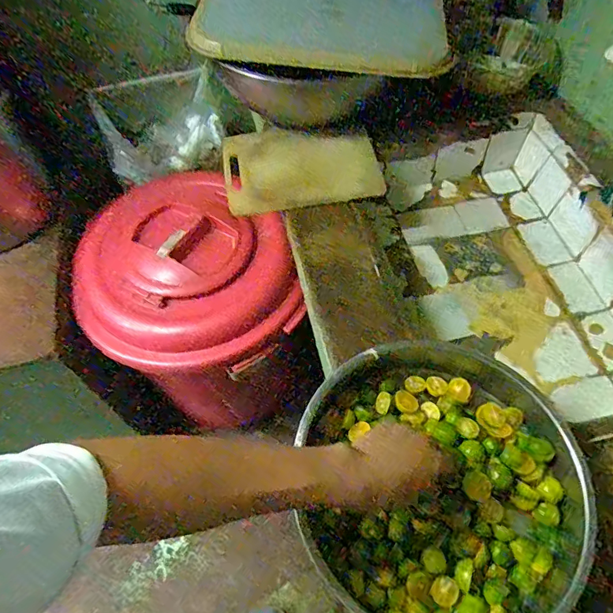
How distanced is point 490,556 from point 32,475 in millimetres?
460

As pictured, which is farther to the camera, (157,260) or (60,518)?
(157,260)

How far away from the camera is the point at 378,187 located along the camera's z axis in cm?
93.6

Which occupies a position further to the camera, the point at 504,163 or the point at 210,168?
the point at 210,168

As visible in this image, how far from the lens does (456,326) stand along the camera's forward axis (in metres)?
0.81

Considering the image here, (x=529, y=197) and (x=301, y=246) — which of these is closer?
(x=301, y=246)

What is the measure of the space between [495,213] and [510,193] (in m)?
0.06

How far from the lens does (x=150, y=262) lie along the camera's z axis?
3.199 feet

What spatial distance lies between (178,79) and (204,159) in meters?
0.25

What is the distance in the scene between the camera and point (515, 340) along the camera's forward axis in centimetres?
78.9

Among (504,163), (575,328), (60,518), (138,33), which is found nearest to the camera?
(60,518)

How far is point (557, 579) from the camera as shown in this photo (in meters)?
0.50

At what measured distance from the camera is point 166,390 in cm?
92.0

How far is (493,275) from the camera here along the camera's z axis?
0.88 meters

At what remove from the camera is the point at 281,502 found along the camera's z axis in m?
0.43

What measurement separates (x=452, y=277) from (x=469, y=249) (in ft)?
0.28

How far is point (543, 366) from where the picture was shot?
0.75 meters

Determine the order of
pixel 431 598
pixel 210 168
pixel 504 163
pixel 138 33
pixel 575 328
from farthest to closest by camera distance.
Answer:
pixel 210 168
pixel 504 163
pixel 138 33
pixel 575 328
pixel 431 598

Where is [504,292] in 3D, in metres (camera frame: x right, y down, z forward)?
(0.367, -0.025, 0.851)

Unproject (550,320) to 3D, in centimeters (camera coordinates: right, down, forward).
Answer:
(43.0, 2.5, 80.7)

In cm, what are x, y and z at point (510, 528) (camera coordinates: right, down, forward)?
(22.9, 24.9, 51.5)

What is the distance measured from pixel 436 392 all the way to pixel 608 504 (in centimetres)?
23.5

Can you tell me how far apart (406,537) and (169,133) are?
40.45 inches
